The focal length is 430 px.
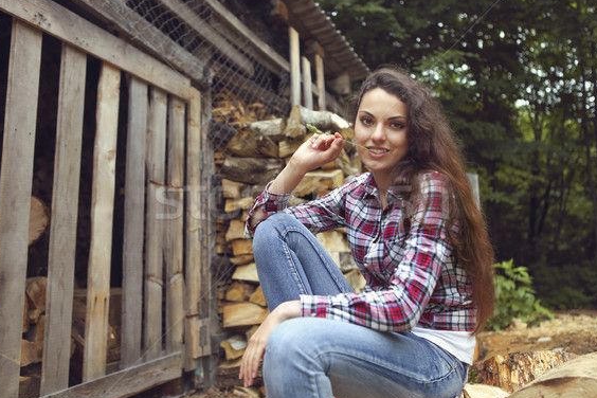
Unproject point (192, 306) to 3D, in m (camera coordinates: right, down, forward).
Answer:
(-0.74, 0.75, 3.05)

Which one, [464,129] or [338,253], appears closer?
[338,253]

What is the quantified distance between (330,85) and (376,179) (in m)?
4.30

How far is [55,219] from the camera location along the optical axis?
7.11 feet

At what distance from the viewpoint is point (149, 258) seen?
2.79 meters

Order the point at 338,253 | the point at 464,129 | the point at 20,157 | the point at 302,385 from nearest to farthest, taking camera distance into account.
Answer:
1. the point at 302,385
2. the point at 20,157
3. the point at 338,253
4. the point at 464,129

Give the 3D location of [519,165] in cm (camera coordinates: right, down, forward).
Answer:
(429, -65, 841)

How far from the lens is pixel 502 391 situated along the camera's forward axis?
200 cm

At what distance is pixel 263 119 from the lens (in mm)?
4083

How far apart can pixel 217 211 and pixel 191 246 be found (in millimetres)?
366

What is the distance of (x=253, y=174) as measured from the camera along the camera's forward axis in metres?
3.39

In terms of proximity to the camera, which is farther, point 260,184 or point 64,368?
point 260,184

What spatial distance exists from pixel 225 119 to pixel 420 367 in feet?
8.71

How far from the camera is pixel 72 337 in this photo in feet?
8.26

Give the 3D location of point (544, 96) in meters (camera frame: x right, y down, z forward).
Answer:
(5.28, -2.19, 9.26)

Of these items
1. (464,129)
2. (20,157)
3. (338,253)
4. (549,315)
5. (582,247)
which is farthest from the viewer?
(582,247)

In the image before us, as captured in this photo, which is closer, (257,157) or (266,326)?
(266,326)

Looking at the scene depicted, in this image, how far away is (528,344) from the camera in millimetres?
3898

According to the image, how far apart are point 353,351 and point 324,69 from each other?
4892 mm

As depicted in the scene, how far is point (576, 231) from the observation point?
34.6ft

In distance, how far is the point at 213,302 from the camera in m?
3.23

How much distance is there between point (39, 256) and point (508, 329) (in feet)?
15.4

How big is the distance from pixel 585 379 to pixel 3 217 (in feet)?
7.46
